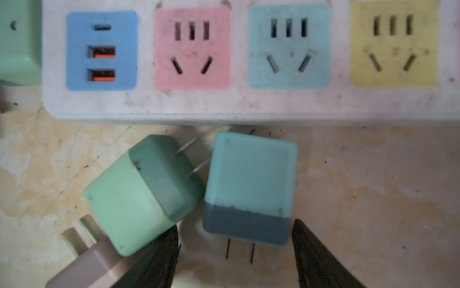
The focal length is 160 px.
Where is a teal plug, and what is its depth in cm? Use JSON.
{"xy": [249, 184], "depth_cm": 7.2}
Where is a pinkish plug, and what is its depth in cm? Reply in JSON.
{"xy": [95, 264], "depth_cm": 7.9}
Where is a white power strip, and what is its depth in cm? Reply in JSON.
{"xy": [248, 105], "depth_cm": 6.9}
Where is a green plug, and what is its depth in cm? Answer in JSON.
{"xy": [141, 195], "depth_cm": 7.7}
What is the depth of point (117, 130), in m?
0.103
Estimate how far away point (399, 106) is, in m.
0.064
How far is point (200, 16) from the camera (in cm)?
6.9
